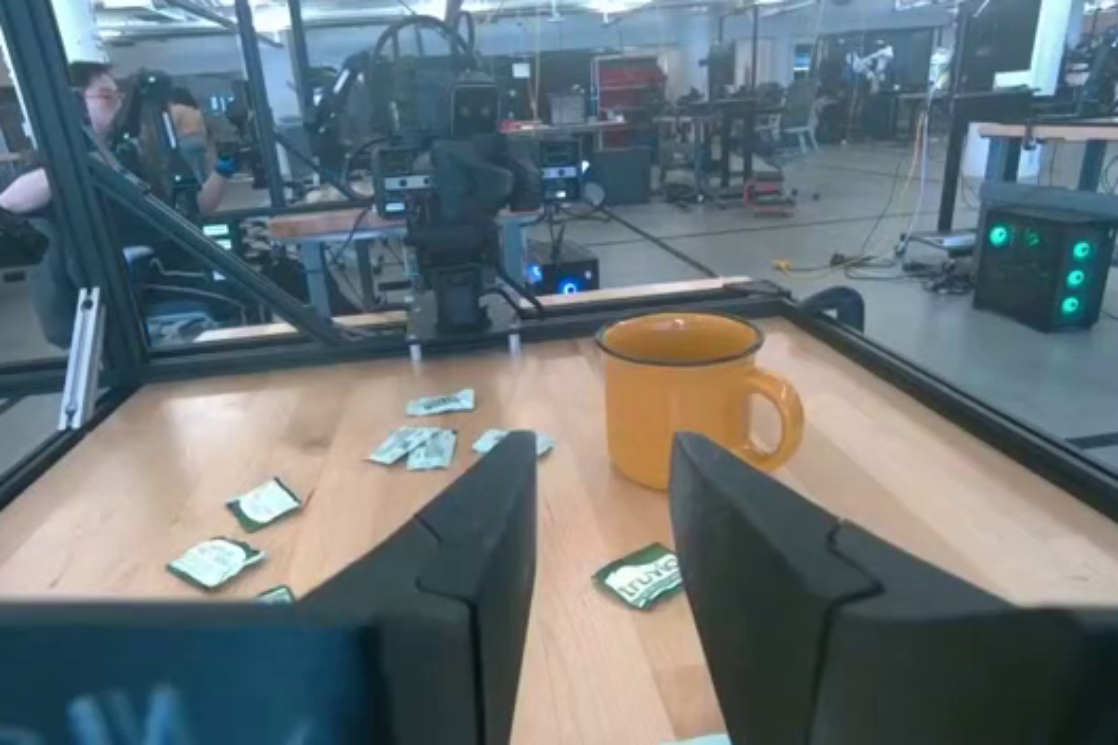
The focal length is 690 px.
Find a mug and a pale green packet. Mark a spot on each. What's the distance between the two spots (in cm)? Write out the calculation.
Mug: pixel (689, 377), depth ~ 42.0 cm
Pale green packet: pixel (640, 576), depth ~ 37.3 cm
Offset across the image ~ 11.3 cm
Depth offset = 42.0 - 37.3 = 4.7 cm
Total distance = sqrt(offset across the image**2 + depth offset**2) = sqrt(11.3**2 + 4.7**2) = 12.2 cm
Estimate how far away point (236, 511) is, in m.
0.469
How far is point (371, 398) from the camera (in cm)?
64.8
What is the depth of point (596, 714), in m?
0.292
